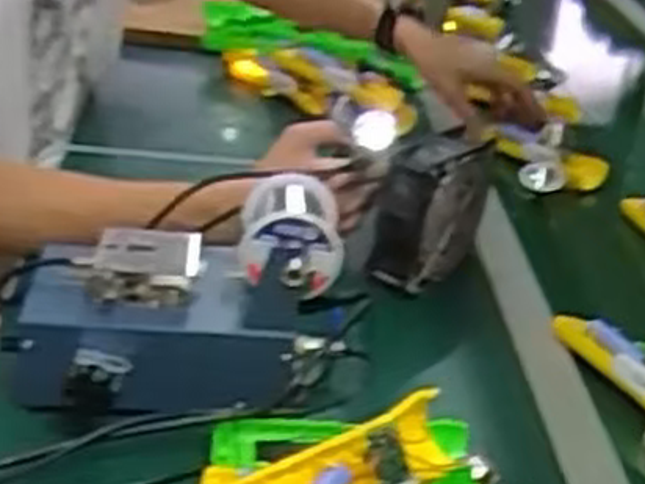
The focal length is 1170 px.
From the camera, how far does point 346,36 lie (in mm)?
1440

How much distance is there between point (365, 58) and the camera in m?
1.447

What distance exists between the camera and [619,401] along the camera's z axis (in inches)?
34.64

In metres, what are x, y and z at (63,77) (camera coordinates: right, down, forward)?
(-0.256, -0.163, 1.176)

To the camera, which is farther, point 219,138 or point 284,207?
point 219,138

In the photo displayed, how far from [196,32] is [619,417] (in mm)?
936

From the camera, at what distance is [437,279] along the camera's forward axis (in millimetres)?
1007

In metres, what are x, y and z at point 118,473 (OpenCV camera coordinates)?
(-0.126, 0.143, 0.733)

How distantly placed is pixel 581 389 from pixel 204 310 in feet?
1.102

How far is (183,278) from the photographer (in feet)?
2.602

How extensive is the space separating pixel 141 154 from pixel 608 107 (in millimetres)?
1621

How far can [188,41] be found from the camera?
5.056 ft

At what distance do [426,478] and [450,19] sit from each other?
119.5 centimetres

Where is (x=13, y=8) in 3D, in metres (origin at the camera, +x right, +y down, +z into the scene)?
(-0.263, -0.199, 1.015)

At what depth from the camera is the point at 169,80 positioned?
4.854 ft

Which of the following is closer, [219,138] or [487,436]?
[487,436]

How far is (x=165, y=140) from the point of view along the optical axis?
124.1 cm

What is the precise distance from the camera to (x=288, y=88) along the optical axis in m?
1.376

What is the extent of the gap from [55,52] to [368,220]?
0.354m

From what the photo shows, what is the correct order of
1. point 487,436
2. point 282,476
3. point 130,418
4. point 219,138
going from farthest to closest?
point 219,138, point 487,436, point 130,418, point 282,476

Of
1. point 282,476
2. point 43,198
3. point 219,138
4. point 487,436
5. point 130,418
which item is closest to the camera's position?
point 282,476

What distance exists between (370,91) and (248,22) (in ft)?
0.917
